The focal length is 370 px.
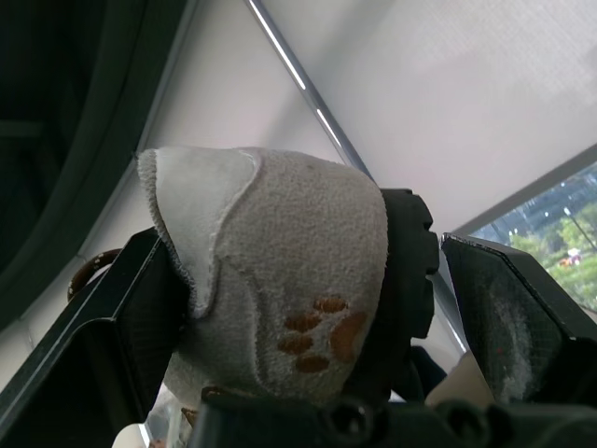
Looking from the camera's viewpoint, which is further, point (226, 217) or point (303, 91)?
point (303, 91)

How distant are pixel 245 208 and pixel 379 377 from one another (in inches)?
1.93

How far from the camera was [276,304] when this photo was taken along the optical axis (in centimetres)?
7.1

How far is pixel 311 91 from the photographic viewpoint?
3.379ft

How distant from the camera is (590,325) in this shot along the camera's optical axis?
61mm

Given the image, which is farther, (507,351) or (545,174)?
(545,174)

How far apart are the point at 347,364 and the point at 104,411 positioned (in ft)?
0.154

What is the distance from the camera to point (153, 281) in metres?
0.073

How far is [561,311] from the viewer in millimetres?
64

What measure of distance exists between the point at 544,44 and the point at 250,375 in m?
0.913

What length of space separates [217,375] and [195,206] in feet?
0.123

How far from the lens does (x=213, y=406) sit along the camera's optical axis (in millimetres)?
49

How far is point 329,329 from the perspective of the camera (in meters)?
0.074

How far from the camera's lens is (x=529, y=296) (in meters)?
0.068

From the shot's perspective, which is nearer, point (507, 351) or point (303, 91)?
point (507, 351)

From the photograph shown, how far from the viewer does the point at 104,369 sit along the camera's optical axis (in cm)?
6.3

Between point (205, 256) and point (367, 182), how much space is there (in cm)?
4.2

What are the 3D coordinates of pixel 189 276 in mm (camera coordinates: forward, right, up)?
(77, -22, -12)

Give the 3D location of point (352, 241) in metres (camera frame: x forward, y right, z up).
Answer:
(0.075, 0.011, -0.004)

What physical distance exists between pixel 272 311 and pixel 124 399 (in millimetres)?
31

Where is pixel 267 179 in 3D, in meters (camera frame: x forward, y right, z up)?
(0.074, -0.006, 0.008)
